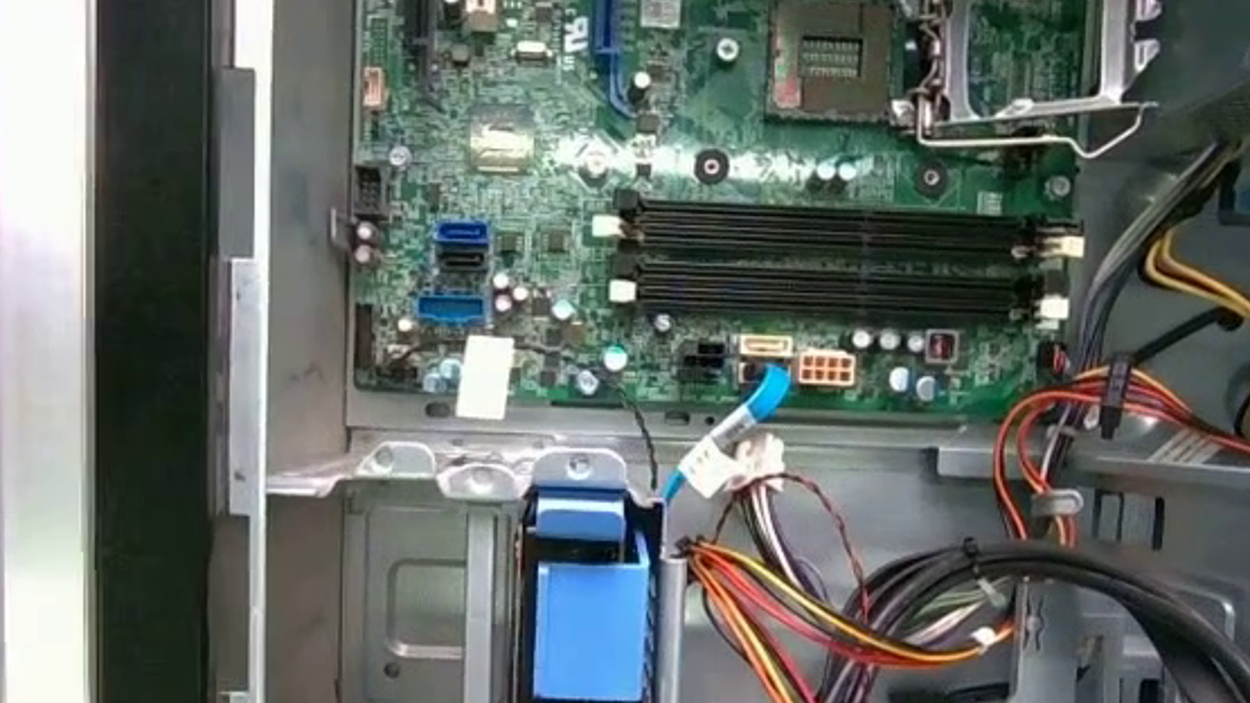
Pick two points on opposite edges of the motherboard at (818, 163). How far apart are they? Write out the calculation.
Actual span ≈ 24.2 cm
Edge pixels: (357, 147), (1073, 172)
Span in the image = sqrt((1073 - 357)^2 + (172 - 147)^2) = 716 px
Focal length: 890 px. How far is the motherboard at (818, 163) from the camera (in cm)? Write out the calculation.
Depth = focal length * actual span / span in the image = 890 * 24.2 / 716 = 30.1 cm
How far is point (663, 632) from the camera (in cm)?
17.9
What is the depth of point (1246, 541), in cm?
21.9
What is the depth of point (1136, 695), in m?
0.32
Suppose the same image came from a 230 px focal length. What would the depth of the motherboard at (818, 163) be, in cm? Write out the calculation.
Depth = focal length * actual span / span in the image = 230 * 24.2 / 716 = 7.8 cm
